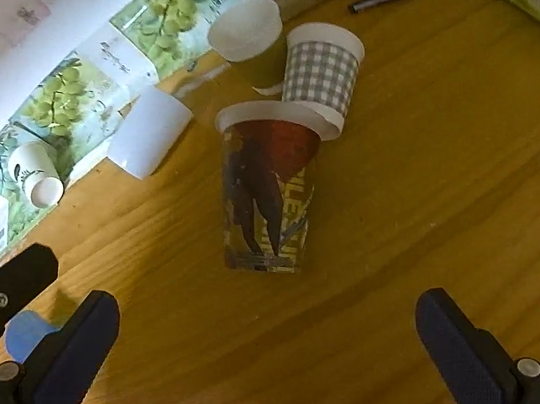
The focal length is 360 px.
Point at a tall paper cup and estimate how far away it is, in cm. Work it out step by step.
Pixel: (270, 142)
Edge pixels: (258, 270), (272, 101)
Span in the image = √((272 − 258)² + (270 − 101)²) = 170 px
Actual span ≈ 11.6 cm
Depth = focal length × actual span ÷ span in the image = 360 × 11.6 ÷ 170 = 24.6 cm
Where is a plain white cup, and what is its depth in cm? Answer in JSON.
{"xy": [155, 122], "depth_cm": 34.8}
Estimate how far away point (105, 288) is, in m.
0.35
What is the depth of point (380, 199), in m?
0.27
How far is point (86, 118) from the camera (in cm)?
48.4
